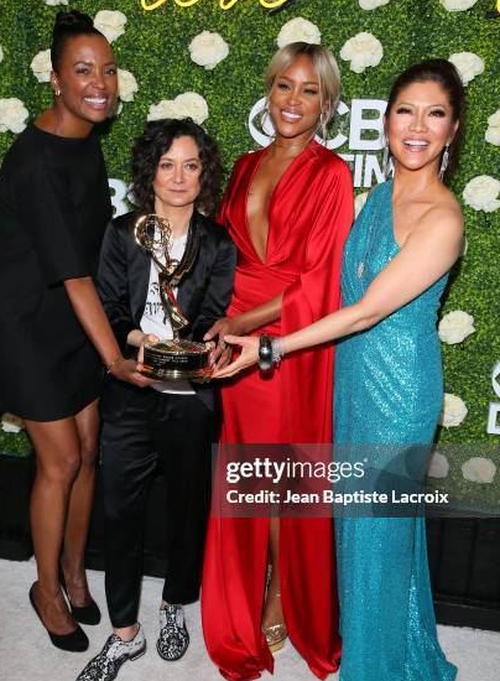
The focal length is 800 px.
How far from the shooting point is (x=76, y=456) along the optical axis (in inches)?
107

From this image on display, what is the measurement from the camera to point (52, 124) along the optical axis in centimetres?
251

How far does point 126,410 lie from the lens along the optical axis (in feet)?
8.04

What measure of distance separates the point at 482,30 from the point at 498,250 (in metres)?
0.75

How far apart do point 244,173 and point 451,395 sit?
1.16 metres

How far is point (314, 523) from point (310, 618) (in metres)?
0.36

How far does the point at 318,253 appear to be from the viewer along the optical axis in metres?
2.45

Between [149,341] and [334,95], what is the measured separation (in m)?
0.95

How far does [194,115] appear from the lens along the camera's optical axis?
2.95 meters

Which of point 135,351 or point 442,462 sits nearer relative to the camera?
point 135,351

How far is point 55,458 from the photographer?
8.82 feet

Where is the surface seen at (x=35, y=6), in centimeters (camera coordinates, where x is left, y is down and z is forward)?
(80, -124, 300)

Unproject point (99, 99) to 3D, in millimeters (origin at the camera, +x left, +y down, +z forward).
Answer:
(461, -737, 2461)

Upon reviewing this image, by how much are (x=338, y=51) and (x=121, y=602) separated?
6.65ft

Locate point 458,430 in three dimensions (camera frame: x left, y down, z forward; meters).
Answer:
(-0.80, 0.34, 3.08)

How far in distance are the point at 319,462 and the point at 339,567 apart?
34cm

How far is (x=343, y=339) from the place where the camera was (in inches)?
95.3

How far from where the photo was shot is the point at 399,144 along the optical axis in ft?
7.16

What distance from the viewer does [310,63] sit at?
2.43 metres

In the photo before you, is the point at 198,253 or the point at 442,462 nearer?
the point at 198,253
